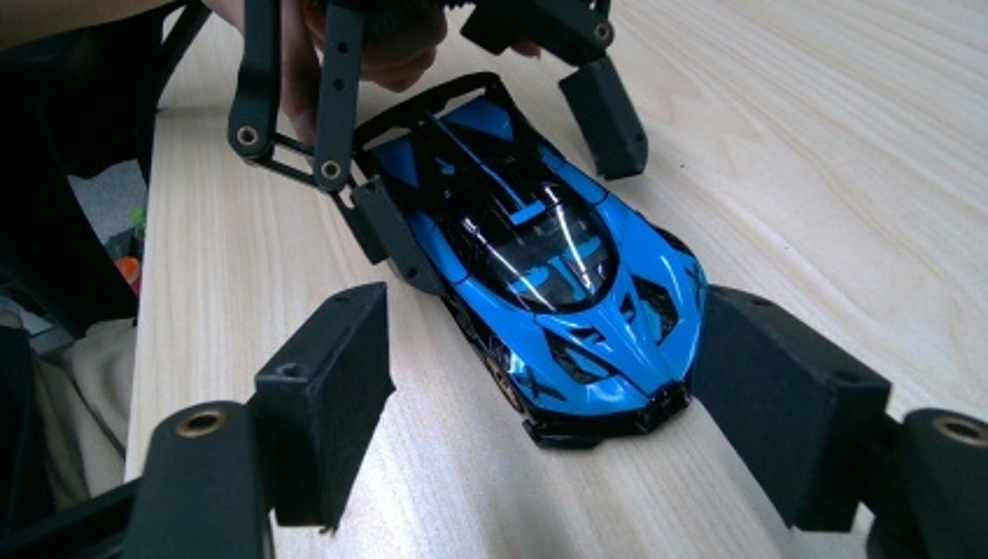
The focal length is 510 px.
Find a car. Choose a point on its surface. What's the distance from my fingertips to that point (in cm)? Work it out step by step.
Where the fingertips would meet: pixel (533, 309), depth: about 11.2 cm
Car: pixel (574, 289), depth: about 14.6 cm
Forward = object depth - fingertip depth = 14.6 - 11.2 = 3.4 cm
Right of the fingertips: about 1.4 cm
Down from the fingertips: about -0.3 cm
Distance = sqrt(forward^2 + right^2 + down^2) = sqrt(3.4^2 + 1.4^2 + (-0.3)^2) = 3.7 cm
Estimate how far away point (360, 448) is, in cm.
8.4
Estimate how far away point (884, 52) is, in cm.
22.8
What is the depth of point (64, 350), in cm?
33.8
